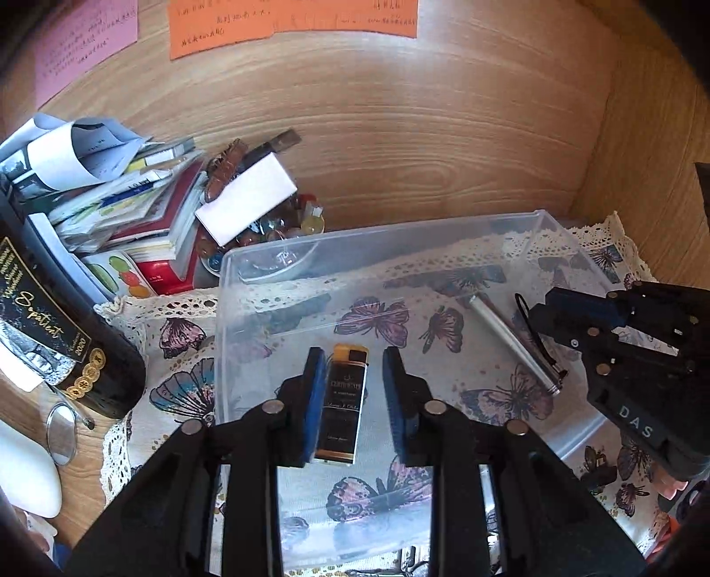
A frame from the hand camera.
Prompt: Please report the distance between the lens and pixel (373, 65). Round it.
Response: 17 cm

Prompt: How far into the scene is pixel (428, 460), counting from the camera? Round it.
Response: 6 cm

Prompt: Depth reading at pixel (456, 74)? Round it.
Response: 19 cm

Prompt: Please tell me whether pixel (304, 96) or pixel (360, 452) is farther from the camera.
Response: pixel (304, 96)

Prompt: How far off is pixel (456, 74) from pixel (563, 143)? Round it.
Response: 20 cm

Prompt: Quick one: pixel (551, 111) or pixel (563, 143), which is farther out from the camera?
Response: pixel (563, 143)

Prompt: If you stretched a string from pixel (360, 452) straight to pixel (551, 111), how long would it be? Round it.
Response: 40 cm

